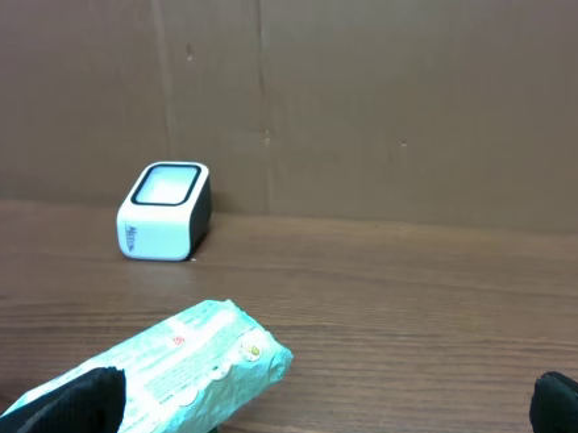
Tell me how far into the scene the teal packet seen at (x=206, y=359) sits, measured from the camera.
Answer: 20.6 centimeters.
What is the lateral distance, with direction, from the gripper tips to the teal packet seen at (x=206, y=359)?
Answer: Left by 6.0 centimeters.
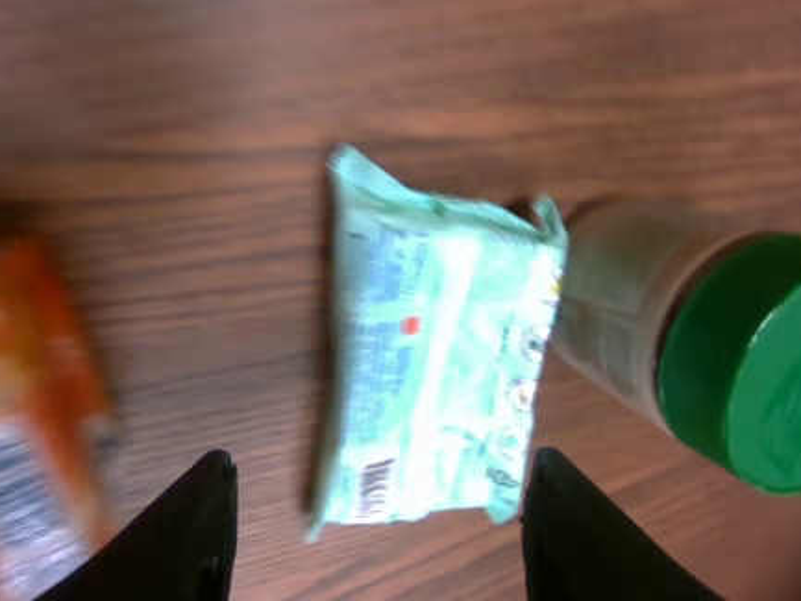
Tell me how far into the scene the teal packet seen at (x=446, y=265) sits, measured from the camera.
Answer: 17.2 centimeters.
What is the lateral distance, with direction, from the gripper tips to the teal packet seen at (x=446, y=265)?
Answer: Right by 2.2 centimeters.
